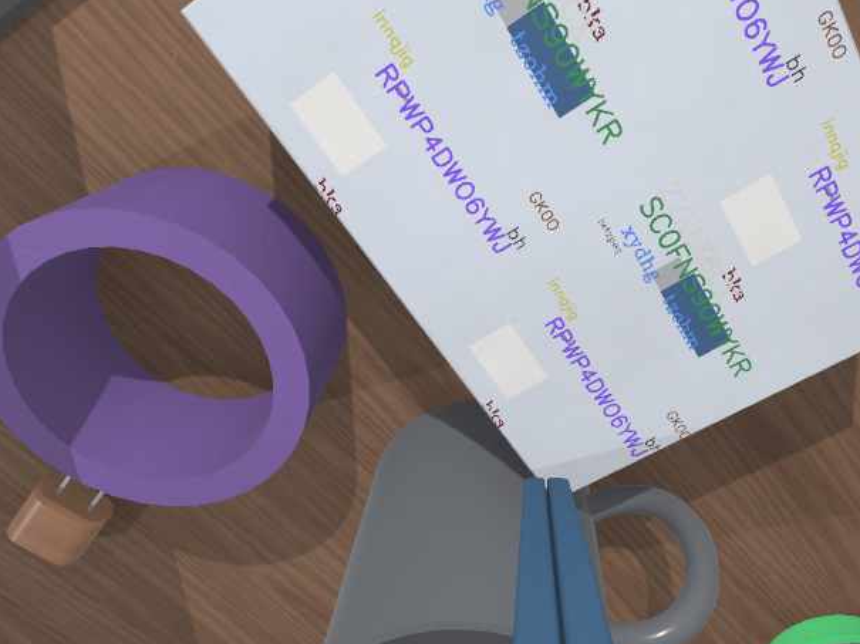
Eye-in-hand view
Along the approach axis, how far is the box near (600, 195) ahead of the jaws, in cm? 5.1 cm
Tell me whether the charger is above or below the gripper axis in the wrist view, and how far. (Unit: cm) down 8.5 cm
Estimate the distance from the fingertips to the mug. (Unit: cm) 5.1 cm
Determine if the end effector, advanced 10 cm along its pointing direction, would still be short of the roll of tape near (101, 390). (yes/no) no
